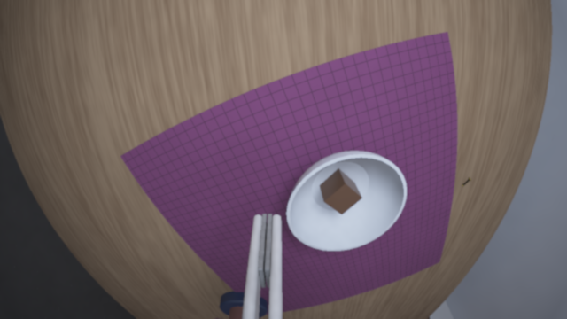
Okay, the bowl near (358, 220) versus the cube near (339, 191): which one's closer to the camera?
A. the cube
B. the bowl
A
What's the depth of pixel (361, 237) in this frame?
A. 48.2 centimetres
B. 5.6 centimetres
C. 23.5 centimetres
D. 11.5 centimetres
C
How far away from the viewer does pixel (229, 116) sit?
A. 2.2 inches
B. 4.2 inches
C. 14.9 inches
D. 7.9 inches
D
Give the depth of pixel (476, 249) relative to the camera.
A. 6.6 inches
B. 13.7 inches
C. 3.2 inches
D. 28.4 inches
B
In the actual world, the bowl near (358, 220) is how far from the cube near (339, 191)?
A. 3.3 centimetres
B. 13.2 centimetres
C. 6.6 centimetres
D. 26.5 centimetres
C
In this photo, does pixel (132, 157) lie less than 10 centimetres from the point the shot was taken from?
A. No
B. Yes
A
